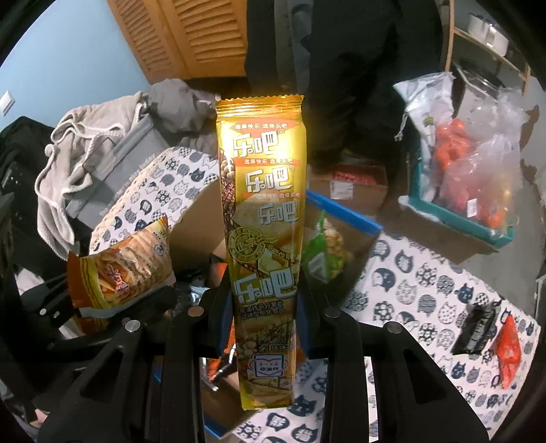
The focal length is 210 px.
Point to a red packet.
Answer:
(508,354)

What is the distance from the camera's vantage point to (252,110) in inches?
3.47

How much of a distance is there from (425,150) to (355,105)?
0.20 metres

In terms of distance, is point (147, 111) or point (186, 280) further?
point (147, 111)

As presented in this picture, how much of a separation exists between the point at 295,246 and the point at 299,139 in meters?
0.05

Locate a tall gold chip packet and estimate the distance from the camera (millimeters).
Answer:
(261, 211), 90 millimeters

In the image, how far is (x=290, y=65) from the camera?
38.4cm

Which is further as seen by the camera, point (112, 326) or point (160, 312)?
point (160, 312)

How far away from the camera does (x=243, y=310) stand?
0.317 feet

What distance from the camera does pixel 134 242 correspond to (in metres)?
0.13

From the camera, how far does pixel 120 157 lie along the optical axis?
43.9 centimetres

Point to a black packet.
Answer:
[474,327]

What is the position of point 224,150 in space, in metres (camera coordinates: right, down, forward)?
(-0.018, -0.031, 0.089)

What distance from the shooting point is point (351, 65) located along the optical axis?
0.30 meters

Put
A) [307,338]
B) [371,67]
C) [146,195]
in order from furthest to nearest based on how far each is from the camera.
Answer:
[146,195] > [371,67] > [307,338]

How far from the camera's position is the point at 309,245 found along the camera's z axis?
21.7cm

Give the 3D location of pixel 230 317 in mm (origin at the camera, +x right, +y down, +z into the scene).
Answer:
(-16, 47, 94)

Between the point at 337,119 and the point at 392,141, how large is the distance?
0.17 m

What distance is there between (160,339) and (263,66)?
573mm

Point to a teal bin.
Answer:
(457,218)

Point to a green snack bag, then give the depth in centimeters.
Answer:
(324, 252), 20.6 centimeters

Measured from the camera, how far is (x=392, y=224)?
50.9 cm
